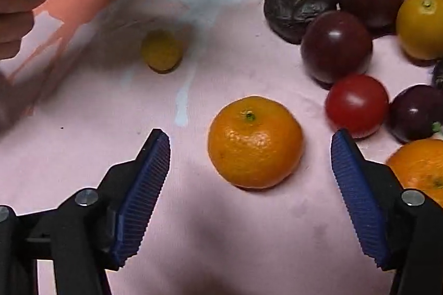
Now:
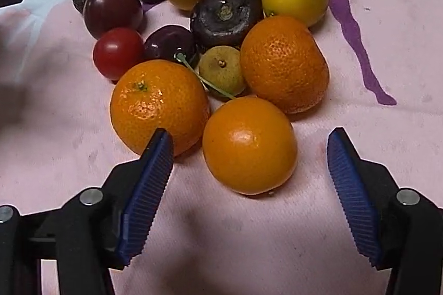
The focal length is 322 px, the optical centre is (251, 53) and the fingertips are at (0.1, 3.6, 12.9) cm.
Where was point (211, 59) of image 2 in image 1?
out of view
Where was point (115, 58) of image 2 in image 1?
[360, 116]
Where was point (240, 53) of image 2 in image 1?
out of view
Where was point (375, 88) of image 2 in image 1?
out of view
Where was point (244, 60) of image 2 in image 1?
out of view
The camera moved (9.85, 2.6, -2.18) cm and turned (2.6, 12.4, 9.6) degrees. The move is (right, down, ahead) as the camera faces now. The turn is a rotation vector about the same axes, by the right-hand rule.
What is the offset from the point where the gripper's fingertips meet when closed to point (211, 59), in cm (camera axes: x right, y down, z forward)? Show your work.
Same point in image 1: out of view, so can't triangulate
Depth ≈ 15.4 cm
Right of the camera = (x - centre x) × depth / focal length = (211 - 251) × 15.4 / 322 = -1.9 cm
Down from the camera = (y - centre y) × depth / focal length = (59 - 53) × 15.4 / 322 = 0.3 cm
Offset = (right, down, depth) - fingertips = (-1.9, 0.3, 15.4) - (0.1, 3.6, 12.9) = (-2.0, -3.3, 2.5) cm
Would the fingertips close on that exact spot? no
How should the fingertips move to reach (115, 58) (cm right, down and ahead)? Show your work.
Same point in image 1: (360, 116)
Lens distortion: too large to triangulate
Depth ≈ 16.4 cm
Right of the camera ≈ -7.4 cm
Down from the camera ≈ 0.3 cm
Offset = (right, down, depth) - fingertips = (-7.4, 0.3, 16.4) - (0.1, 3.6, 12.9) = (-7.5, -3.3, 3.5) cm
Would the fingertips close on that exact spot? no
